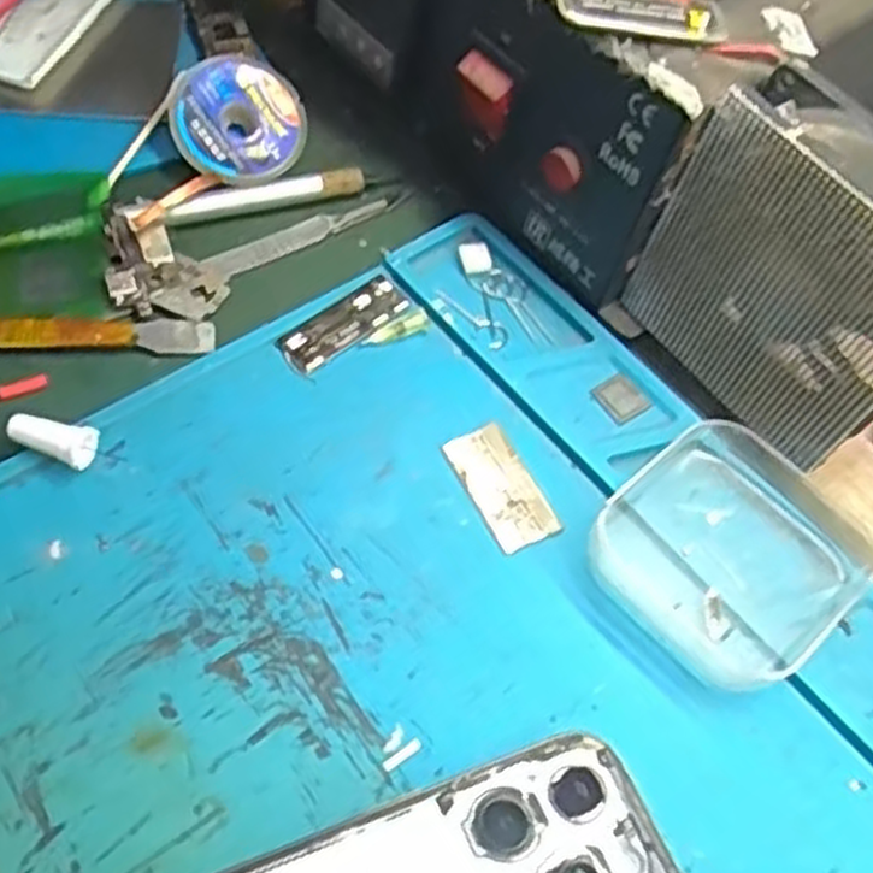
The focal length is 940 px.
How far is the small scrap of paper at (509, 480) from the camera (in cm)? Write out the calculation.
Opposite edges: (469, 433), (535, 544)
Actual size: about 3.7 cm
Apparent size = sqrt((535 - 469)^2 + (544 - 433)^2) = 129 px
Distance from the camera = focal length * actual size / apparent size = 940 * 3.7 / 129 = 27.0 cm
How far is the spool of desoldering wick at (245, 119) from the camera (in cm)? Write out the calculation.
Opposite edges: (168, 119), (306, 119)
Actual size: about 4.7 cm
Apparent size = 306 - 168 = 138 px
Distance from the camera = focal length * actual size / apparent size = 940 * 4.7 / 138 = 32.0 cm
